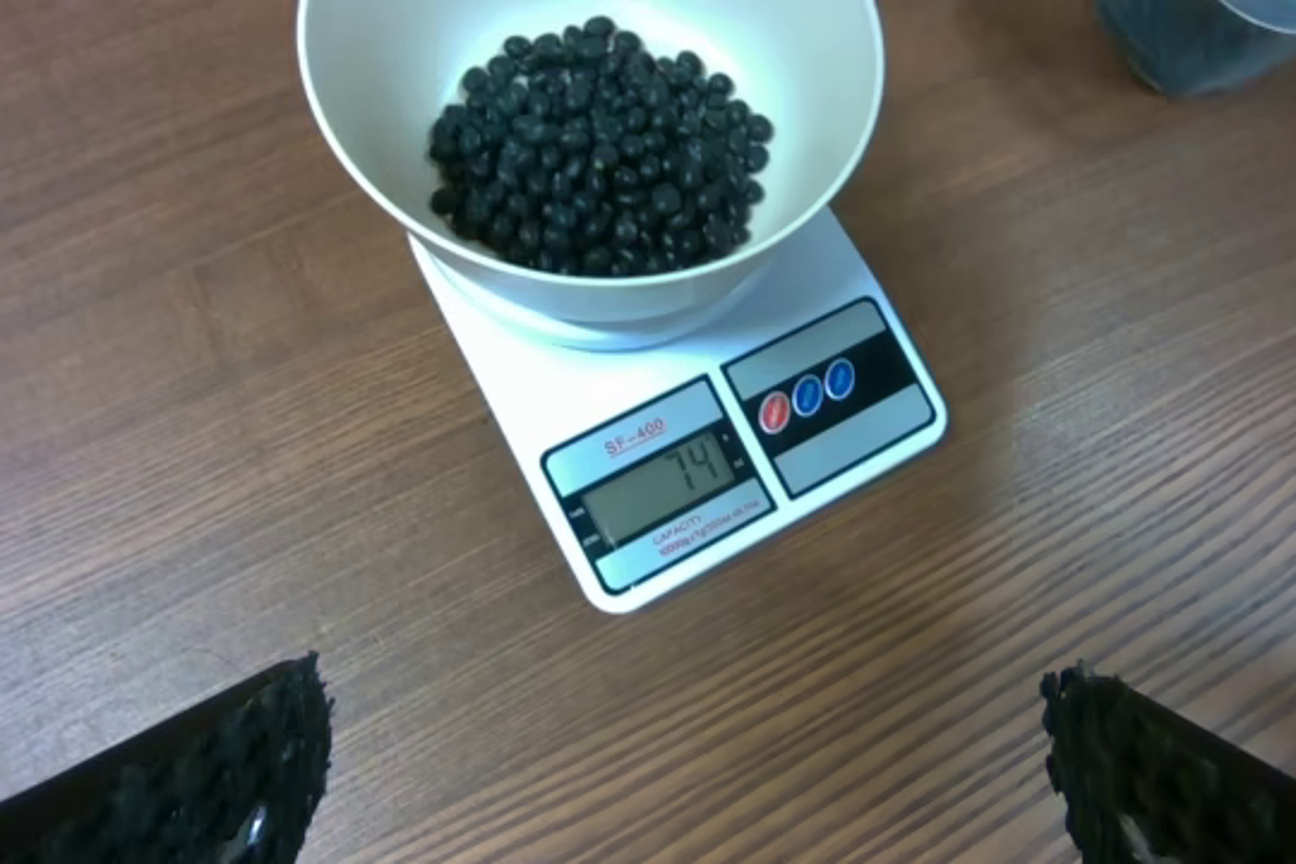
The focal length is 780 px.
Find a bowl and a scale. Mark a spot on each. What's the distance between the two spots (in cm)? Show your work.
Bowl: at (387, 49), depth ≈ 25.0 cm
Scale: at (697, 423), depth ≈ 28.0 cm
Offset in the image plane ≈ 15.7 cm
Depth offset = 28.0 - 25.0 = 3.0 cm
Distance = √(offset in the image plane² + depth offset²) = √(15.7² + 3.0²) = 16.0 cm
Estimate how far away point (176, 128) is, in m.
0.311
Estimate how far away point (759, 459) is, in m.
0.283
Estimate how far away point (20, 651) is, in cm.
25.4
